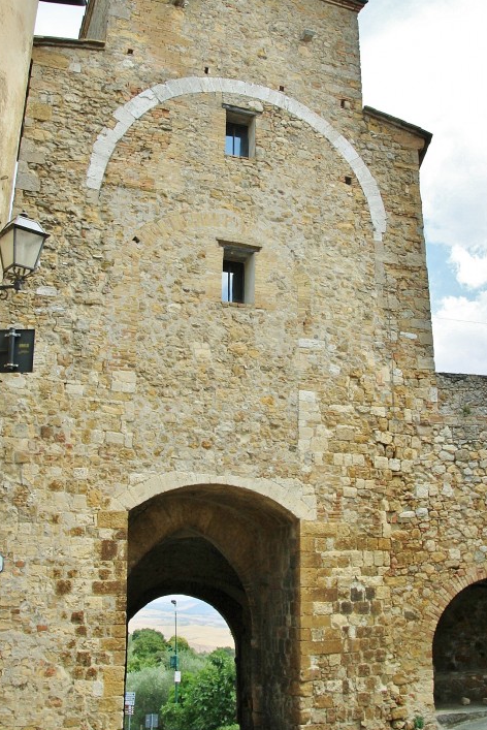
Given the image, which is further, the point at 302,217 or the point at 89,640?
the point at 302,217

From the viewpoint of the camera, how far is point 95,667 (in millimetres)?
8305

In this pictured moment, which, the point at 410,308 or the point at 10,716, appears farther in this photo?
the point at 410,308

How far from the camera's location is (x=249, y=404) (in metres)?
9.61

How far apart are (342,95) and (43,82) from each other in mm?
4194

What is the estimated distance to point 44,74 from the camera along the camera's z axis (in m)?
9.90

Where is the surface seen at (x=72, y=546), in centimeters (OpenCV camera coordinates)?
(-174, 185, 852)

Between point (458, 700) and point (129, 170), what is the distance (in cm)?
797

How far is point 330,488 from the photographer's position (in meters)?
9.72

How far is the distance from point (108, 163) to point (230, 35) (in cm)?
284

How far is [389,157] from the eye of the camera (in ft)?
37.8

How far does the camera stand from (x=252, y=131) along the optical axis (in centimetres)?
1087

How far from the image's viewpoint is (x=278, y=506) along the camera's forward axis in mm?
9497

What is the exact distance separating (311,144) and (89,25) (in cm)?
434

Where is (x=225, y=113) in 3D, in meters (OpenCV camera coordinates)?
(-0.24, -3.34, 10.68)

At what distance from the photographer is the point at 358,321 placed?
10.5 metres

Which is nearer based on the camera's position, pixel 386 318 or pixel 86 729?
pixel 86 729

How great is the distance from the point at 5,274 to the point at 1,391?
3097 mm

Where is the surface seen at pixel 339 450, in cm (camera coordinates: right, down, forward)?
(117, 104, 991)

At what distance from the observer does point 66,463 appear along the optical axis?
8.73 metres

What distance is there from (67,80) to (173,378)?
3957 mm
